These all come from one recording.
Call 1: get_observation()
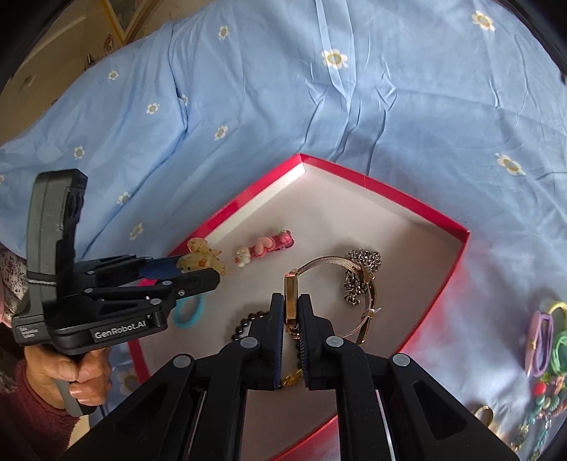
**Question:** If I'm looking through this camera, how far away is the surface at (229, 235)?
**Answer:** 24.0cm

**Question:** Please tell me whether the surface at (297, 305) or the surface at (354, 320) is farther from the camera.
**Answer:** The surface at (354, 320)

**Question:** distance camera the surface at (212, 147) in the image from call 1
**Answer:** 45.9cm

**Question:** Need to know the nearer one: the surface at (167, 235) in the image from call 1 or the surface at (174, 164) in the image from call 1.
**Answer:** The surface at (167, 235) in the image from call 1

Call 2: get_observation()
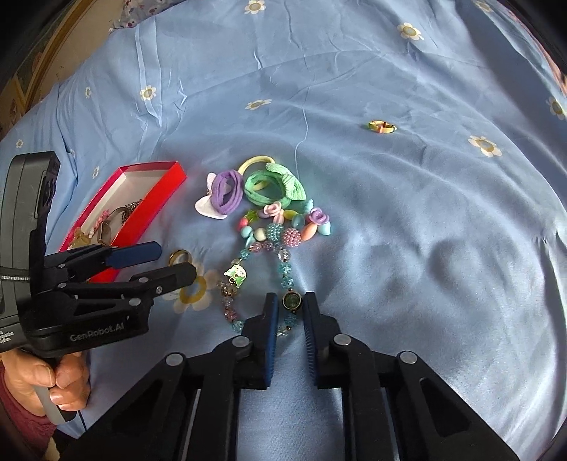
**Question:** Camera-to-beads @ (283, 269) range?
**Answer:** 13.6cm

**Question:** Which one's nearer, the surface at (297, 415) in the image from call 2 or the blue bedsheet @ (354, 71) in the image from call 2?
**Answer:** The surface at (297, 415) in the image from call 2

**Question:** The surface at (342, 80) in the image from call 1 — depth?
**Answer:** 29.1cm

